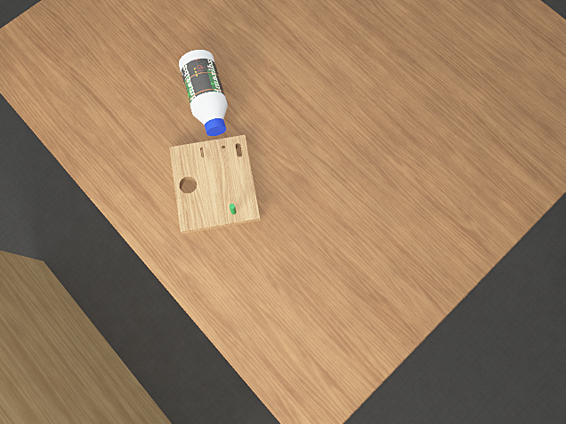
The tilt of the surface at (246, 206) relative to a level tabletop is 0°.
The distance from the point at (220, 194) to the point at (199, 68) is 19 cm.
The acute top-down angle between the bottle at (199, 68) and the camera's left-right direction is 73°.
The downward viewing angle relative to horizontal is 76°.
